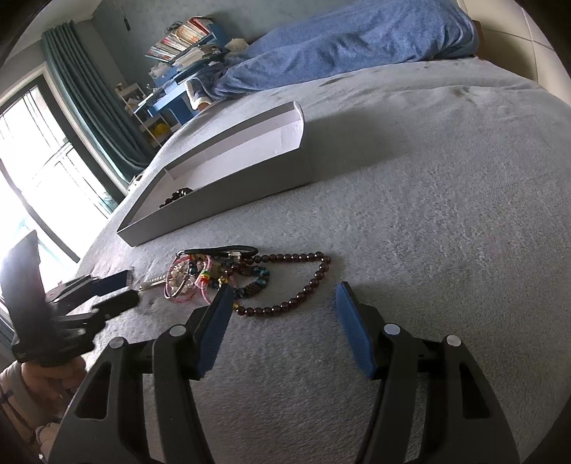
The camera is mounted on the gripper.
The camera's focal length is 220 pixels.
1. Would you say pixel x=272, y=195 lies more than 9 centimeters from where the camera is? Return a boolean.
true
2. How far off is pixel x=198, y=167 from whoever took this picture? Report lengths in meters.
0.377
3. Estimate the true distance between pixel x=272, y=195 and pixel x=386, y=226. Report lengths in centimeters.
11.4
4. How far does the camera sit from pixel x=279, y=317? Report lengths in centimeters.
12.0
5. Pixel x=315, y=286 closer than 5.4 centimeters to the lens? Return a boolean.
false
